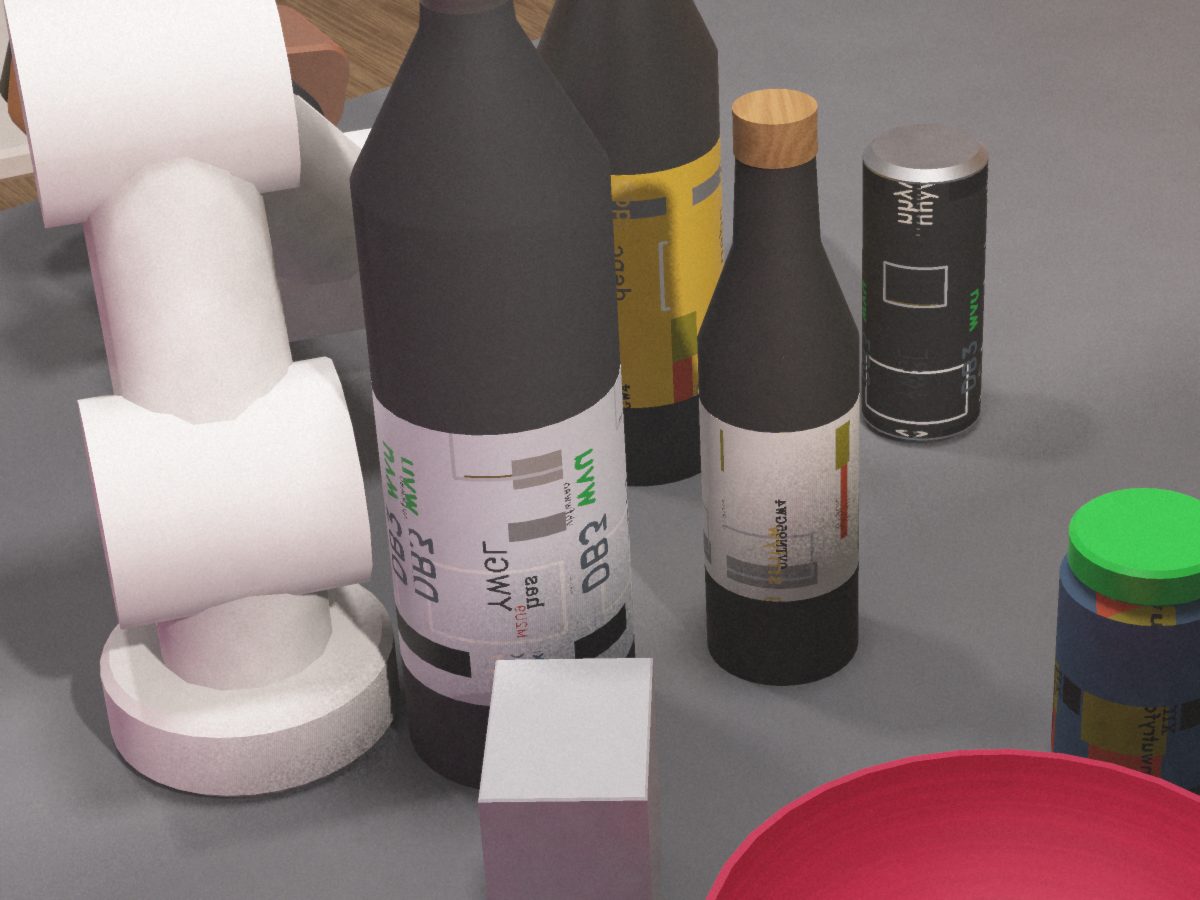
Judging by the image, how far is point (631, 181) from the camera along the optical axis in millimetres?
1067

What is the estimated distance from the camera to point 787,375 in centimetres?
94.5

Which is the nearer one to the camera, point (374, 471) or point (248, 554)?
point (248, 554)

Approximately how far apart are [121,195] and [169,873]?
0.796ft

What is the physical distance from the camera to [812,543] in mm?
985

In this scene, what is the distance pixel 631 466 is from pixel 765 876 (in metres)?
0.31

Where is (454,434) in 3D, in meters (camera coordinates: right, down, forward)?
(-0.049, -0.005, 0.890)

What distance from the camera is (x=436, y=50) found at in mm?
847

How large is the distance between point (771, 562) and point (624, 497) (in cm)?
7.5

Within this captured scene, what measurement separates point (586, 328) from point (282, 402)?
12.4 cm

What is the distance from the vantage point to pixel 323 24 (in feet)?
11.99

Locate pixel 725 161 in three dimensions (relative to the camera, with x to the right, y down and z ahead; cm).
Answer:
(6.8, -15.6, 141.7)

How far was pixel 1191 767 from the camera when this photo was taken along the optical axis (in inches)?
36.93

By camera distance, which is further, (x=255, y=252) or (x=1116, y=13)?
(x=1116, y=13)

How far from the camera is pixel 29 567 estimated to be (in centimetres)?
111.4

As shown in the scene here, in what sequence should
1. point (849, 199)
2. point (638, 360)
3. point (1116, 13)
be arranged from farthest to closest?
point (1116, 13) > point (849, 199) > point (638, 360)

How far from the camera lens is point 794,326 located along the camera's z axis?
0.94m
